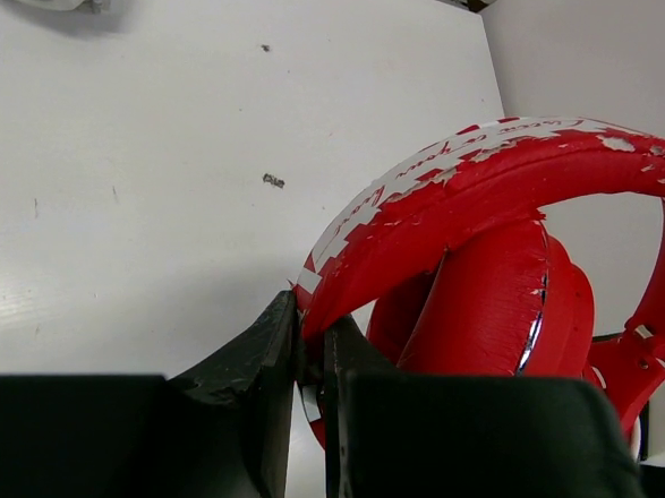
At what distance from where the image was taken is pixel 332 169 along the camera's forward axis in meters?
0.577

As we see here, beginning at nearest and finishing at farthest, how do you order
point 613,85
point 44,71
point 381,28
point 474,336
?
point 474,336, point 44,71, point 381,28, point 613,85

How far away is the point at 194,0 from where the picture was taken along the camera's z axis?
0.492 metres

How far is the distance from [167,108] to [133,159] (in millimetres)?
68

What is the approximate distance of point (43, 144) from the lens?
0.380m

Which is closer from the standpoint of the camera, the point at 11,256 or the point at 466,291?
the point at 466,291

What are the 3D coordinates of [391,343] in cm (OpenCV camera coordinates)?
(1.8, 2.9, 13.5)

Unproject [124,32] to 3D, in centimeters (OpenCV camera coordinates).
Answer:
(-20.7, -21.5, 43.9)

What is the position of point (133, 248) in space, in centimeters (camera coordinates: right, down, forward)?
(-18.6, 0.0, 41.3)

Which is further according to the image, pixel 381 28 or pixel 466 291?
pixel 381 28

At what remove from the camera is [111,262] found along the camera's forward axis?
0.399m

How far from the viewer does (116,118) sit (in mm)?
421

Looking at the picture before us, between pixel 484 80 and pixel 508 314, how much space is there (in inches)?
32.84

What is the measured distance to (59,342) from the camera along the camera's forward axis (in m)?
0.365

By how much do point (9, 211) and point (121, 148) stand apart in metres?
0.109

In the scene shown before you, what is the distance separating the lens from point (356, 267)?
4.33 inches

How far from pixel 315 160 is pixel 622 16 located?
0.578 m

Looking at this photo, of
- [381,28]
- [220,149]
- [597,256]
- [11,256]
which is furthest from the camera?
[597,256]

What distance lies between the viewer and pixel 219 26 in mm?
506

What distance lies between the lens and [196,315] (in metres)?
0.439

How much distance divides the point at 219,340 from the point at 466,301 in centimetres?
37.3

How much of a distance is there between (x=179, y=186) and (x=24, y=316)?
0.586 ft

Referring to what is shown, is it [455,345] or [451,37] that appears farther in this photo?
[451,37]
